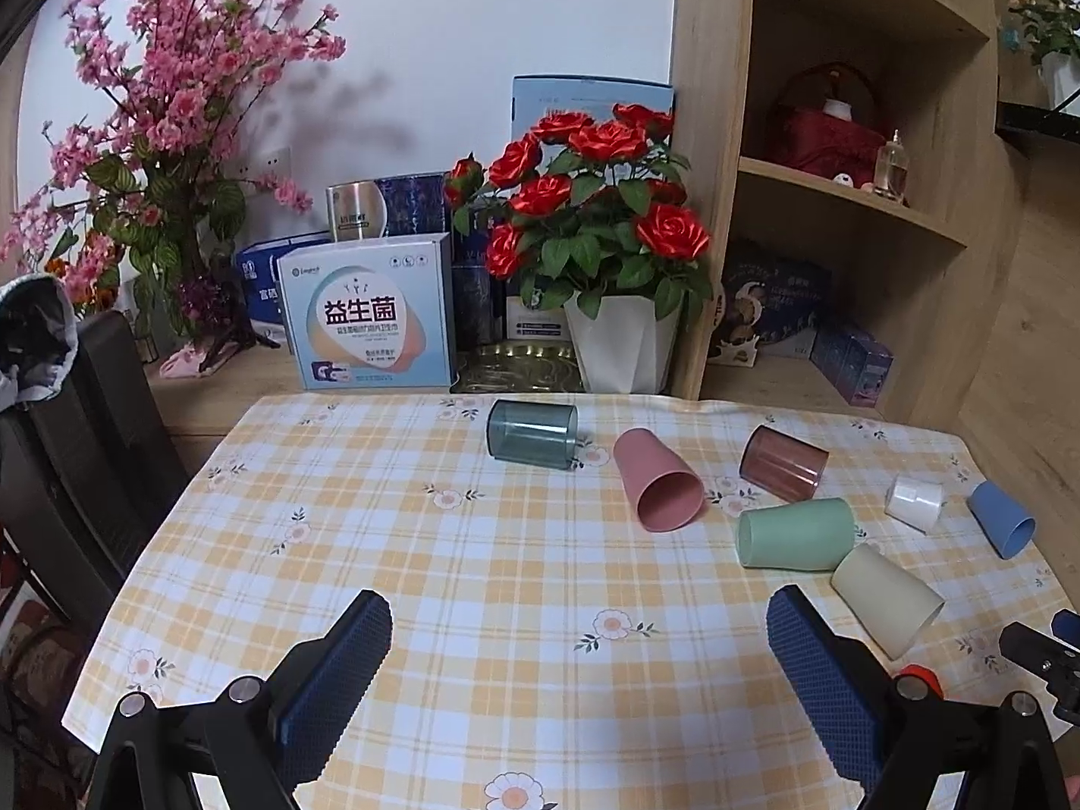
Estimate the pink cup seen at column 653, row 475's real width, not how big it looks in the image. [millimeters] I'd say 62 millimeters.
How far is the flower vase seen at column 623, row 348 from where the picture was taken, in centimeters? It's roughly 60.3 centimeters from the lens.
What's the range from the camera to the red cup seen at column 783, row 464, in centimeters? About 48.2 centimeters from the camera.
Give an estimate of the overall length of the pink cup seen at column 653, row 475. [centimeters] Maybe 11.5 centimeters.
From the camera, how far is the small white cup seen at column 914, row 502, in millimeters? Approximately 451 millimeters.
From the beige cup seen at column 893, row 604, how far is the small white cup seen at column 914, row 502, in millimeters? Estimated: 199 millimeters.
